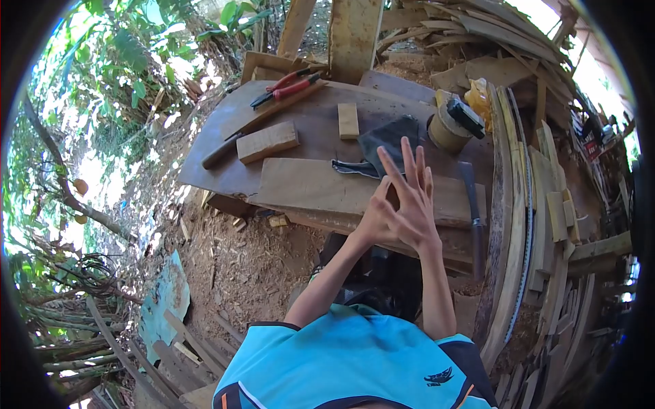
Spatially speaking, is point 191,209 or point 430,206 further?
point 191,209

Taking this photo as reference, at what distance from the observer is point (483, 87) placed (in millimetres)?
483

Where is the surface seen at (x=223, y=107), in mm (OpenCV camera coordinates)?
(-287, -285, 494)

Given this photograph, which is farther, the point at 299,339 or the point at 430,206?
the point at 430,206

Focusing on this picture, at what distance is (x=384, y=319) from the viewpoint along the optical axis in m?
0.365

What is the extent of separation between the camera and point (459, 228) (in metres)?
0.375

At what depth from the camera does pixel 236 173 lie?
442 mm

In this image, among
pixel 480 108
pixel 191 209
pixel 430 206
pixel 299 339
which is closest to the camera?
pixel 299 339

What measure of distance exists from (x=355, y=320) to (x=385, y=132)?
0.395 m

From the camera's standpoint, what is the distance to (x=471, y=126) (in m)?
0.349

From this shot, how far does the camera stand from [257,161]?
432mm

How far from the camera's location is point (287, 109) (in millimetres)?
464

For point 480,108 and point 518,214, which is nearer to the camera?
point 518,214

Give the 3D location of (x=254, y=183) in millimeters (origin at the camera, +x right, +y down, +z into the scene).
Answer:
(-151, -53, 431)

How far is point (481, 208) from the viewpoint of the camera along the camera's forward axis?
37.4 centimetres

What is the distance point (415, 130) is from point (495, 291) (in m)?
0.410

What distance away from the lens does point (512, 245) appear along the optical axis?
13.09 inches

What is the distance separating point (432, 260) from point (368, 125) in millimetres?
322

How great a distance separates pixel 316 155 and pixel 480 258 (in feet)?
1.317

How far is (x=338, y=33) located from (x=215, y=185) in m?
0.606

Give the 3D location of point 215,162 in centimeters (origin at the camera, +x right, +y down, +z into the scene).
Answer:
(-26.0, -10.9, 44.2)

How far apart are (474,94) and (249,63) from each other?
71.9 cm

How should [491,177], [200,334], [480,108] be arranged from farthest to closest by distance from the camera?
[200,334] > [480,108] > [491,177]
